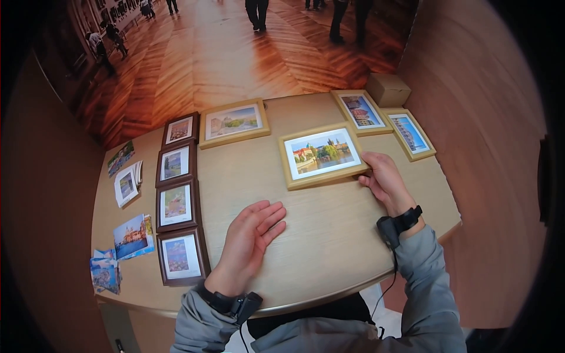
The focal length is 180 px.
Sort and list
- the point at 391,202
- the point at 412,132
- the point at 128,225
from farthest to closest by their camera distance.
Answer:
the point at 412,132 → the point at 128,225 → the point at 391,202

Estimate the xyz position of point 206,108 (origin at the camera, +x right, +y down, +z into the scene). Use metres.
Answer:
(-0.219, -0.227, 0.514)

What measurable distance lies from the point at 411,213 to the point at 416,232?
0.142 feet

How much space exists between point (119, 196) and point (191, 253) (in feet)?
1.031

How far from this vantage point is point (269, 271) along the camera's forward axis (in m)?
0.317

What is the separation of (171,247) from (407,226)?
50.0 cm

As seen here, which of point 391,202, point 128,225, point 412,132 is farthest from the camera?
point 412,132

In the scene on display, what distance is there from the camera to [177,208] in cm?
37.4

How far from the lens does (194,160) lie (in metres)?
0.441

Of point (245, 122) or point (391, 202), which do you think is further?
point (245, 122)

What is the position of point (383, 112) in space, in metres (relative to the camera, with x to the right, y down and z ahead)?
(0.355, -0.224, 0.491)

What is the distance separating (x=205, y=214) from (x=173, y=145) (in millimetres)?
233

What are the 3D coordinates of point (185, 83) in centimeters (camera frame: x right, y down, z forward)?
(-25.4, -27.1, 41.2)

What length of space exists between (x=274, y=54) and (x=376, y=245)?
1.728ft

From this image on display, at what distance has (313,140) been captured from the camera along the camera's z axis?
1.423 feet

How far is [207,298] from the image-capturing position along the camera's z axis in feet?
0.809

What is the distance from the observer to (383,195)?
33.3 centimetres

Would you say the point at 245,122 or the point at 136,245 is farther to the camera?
the point at 245,122

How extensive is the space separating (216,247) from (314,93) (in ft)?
1.761

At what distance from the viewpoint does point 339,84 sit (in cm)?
52.6

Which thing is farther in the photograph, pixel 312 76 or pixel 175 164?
pixel 312 76

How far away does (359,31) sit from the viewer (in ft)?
1.111

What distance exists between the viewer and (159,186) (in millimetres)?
398
